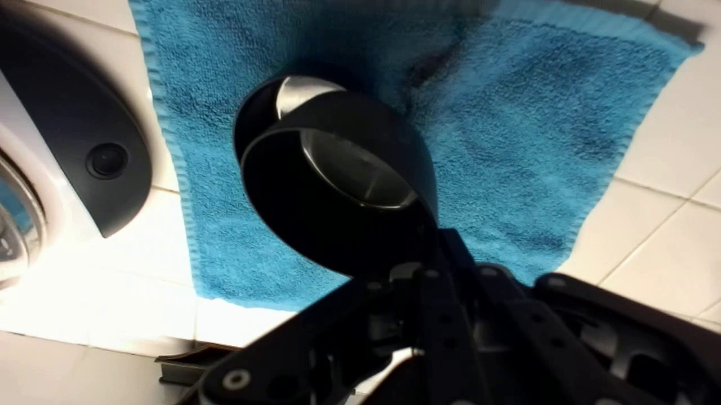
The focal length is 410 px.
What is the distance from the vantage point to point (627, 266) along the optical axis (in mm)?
330

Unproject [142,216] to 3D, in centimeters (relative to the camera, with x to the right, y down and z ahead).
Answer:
(-17.2, 0.8, 32.2)

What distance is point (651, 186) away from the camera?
0.279 meters

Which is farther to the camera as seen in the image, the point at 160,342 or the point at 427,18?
the point at 160,342

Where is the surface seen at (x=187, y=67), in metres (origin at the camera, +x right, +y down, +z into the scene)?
(-0.101, -0.080, 0.238)

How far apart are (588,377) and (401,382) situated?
3.6 cm

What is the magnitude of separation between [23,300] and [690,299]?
0.613m

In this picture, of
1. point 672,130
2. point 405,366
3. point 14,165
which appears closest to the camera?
point 405,366

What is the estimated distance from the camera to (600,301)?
4.38 inches

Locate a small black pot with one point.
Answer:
(388,120)

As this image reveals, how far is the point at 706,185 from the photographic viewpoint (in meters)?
0.277

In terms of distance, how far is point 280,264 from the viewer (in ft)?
1.133

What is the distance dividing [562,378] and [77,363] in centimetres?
52.0

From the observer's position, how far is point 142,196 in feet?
0.936

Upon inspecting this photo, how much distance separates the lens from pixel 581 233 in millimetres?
311

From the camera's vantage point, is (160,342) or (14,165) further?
(160,342)

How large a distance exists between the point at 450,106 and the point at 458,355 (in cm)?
18.2

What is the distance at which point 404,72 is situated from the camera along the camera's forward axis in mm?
230
